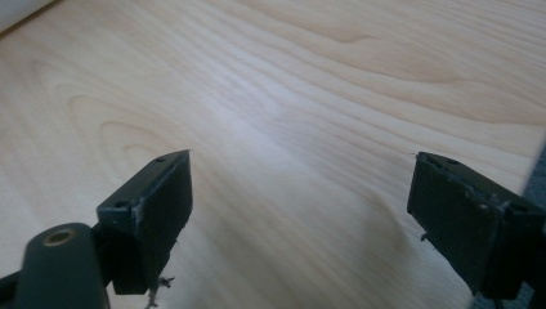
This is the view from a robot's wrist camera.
Input: What's the camera depth reading for the surface at column 479, row 278? (in m)
Output: 0.066 meters
Input: What is the distance between the camera and the surface at column 160, row 19? (in m)
Output: 0.177 meters
Input: The surface at column 113, row 258 — depth? (in m)
Output: 0.065 meters
